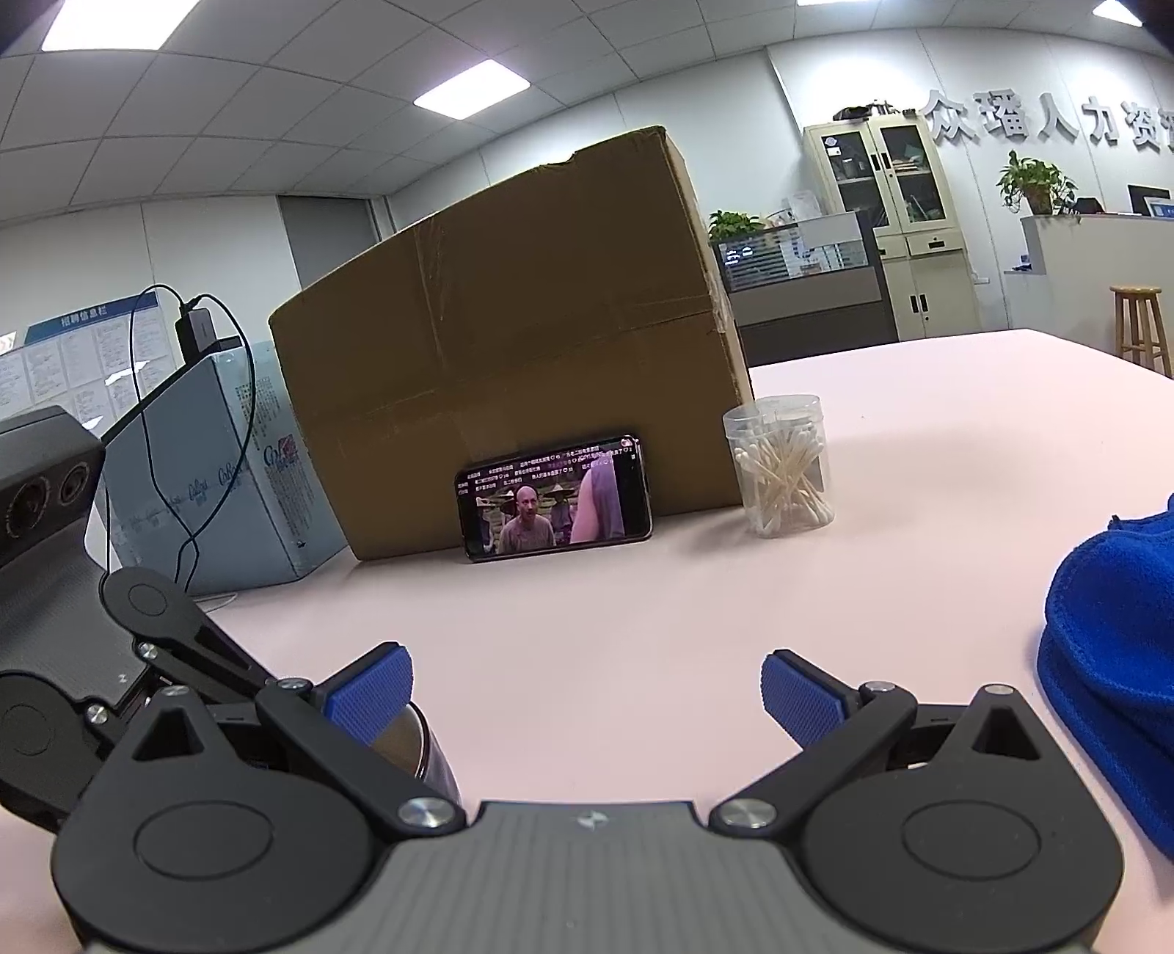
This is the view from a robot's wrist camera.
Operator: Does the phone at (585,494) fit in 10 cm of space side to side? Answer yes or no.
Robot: Yes.
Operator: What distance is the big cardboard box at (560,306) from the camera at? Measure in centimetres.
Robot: Approx. 40.0 cm.
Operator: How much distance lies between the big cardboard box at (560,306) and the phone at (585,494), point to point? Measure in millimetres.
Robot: Approx. 149 mm.
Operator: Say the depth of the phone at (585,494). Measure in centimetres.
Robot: Approx. 42.7 cm.
